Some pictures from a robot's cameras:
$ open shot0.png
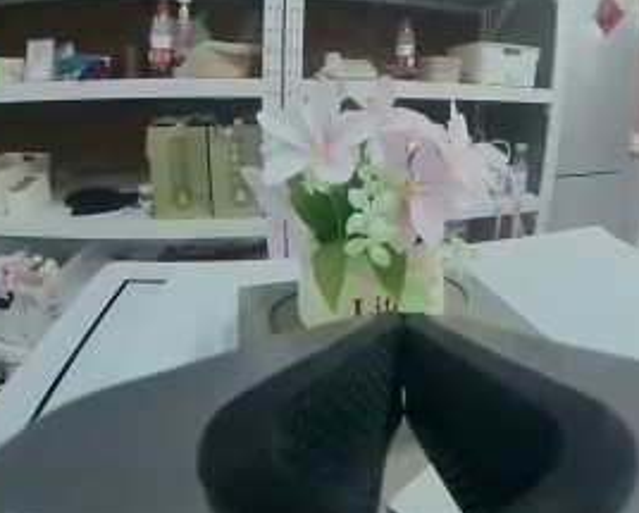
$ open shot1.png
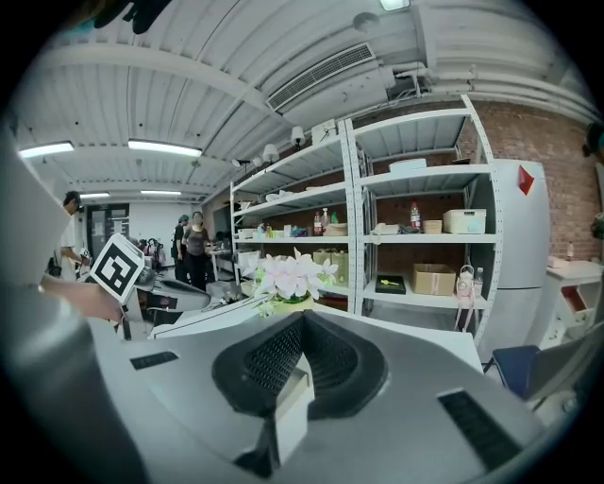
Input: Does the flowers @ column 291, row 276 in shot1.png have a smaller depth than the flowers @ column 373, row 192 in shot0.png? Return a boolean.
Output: false
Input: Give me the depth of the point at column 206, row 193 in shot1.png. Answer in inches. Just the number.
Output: 170.5
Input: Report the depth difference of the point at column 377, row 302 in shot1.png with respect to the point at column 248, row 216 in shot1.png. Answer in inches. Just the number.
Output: -36.0
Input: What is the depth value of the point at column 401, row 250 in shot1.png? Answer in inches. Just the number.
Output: 53.0
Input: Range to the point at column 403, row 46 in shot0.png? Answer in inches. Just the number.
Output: 40.7
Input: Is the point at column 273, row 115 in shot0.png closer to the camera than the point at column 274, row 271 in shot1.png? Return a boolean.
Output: true
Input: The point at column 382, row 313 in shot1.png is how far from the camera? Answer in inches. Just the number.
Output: 55.2
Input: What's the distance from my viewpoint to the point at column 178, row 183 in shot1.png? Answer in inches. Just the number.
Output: 139.1
